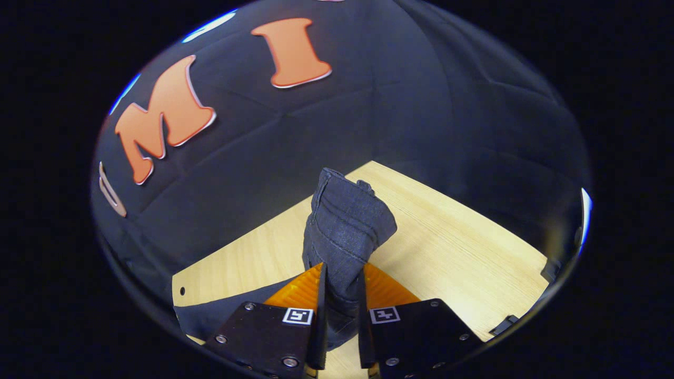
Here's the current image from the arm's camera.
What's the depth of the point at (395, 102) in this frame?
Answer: 50.4 centimeters
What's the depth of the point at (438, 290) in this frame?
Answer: 21.2 centimeters
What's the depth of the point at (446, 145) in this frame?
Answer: 56.4 centimeters
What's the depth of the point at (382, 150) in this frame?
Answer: 63.7 centimeters
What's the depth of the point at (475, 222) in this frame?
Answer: 28.7 centimeters
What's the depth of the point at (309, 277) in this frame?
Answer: 11.5 centimeters
